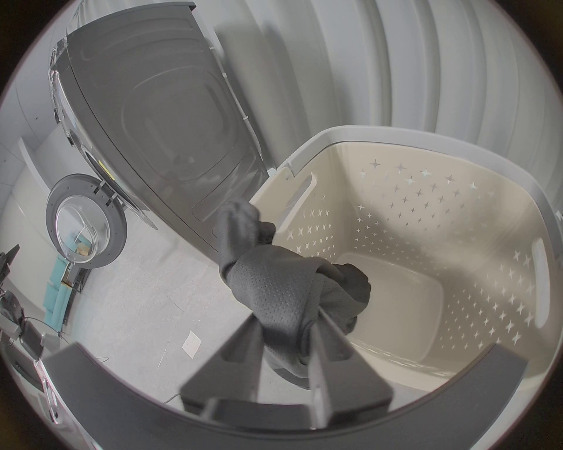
How far does the camera sit from the spot at pixel (174, 147)?
=> 26.6 centimetres
How far is the spot at pixel (404, 319) beyond the spot at pixel (325, 166) as seen from the camera?
=> 4.1 centimetres
What's the spatial distance between the spot at pixel (195, 180) and the spot at pixel (404, 319)?
=> 62.1 centimetres
